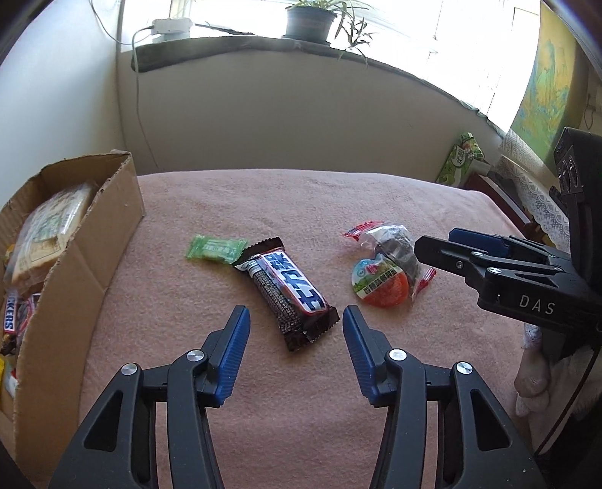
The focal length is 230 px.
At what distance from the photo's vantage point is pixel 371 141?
69.4 cm

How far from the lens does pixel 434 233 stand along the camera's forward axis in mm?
244

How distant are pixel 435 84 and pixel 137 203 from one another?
91.5cm

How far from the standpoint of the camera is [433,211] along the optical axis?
0.909ft

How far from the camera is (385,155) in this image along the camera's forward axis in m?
0.747

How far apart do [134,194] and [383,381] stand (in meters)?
0.217

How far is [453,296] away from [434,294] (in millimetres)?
26

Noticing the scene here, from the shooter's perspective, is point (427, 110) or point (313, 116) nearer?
point (313, 116)

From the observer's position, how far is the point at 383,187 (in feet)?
0.953

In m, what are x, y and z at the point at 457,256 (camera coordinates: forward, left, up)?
(0.117, -0.094, -0.006)

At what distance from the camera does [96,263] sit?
4.36 inches

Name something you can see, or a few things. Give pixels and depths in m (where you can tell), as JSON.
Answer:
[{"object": "table", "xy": [339, 196], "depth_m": 0.258}, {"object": "cardboard box", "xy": [92, 241]}, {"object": "little green candy", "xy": [216, 248], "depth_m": 0.169}, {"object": "chocolate bar", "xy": [290, 293], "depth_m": 0.139}, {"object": "round orange-lidded snack", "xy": [381, 281], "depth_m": 0.165}]

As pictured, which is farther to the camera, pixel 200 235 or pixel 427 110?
pixel 427 110

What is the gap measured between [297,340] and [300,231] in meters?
0.103

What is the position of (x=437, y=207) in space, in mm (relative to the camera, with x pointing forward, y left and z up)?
(287, -194, 53)

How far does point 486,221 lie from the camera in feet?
1.002

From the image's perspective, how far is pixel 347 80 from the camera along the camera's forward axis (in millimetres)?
531

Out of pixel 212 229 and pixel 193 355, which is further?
pixel 212 229
